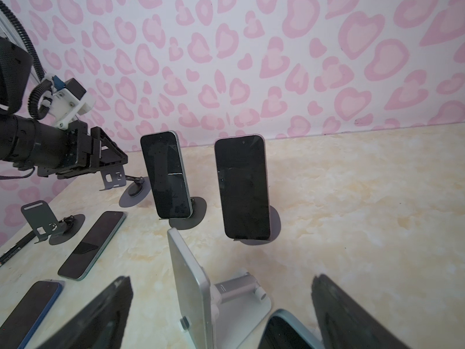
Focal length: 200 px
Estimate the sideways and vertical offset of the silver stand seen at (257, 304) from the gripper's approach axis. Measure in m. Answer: right 0.051 / down 0.171
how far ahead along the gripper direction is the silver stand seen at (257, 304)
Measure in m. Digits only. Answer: 0.096
